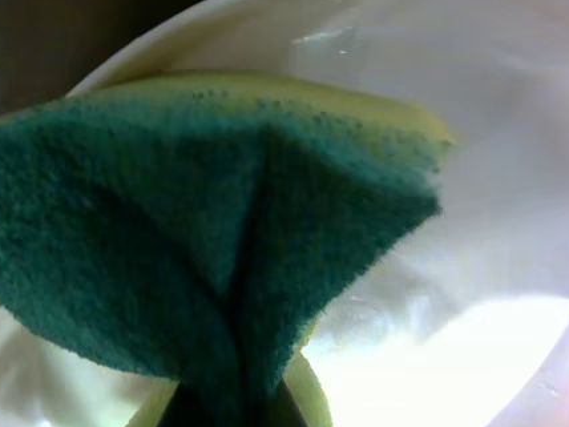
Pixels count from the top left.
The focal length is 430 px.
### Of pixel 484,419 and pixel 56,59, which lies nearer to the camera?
pixel 56,59

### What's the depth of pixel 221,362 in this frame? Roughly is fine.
about 69 mm

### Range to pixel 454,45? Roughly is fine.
about 96 mm

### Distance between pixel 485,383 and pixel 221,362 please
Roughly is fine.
about 108 mm

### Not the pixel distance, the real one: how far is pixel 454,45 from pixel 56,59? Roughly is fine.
about 82 mm

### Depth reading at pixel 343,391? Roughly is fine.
about 130 mm

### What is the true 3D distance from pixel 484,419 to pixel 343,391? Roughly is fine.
about 55 mm

